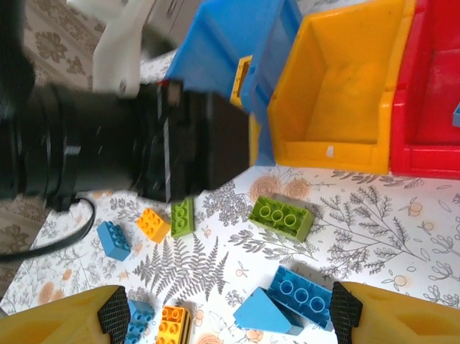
Q: In a left-right mirrored copy of the photo, which side of the blue lego at column 308, row 299 is the blue brick at column 113, row 240 on, left or right?
A: right
Q: Does nudging the blue brick at column 113, row 240 toward the left edge of the picture mean closing in on the green lego at column 289, row 220 sideways?
A: no
Q: Suppose the image is cut down the middle and the two halves trade places. Would the yellow container at column 329, row 107 then sit in the right-hand half?
A: no
Q: Is the yellow container at column 329, row 107 less or more of a hazard to an arm working on the right side of the view than to one on the left?
A: more
Q: Which direction in the camera image, right or left, would you advise sending the gripper so it ends up farther from the blue lego at column 308, row 299?
A: left
